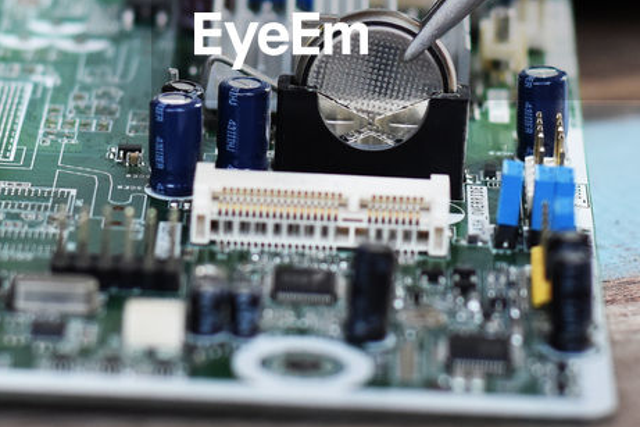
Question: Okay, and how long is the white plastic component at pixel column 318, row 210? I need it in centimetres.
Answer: 3.0 cm

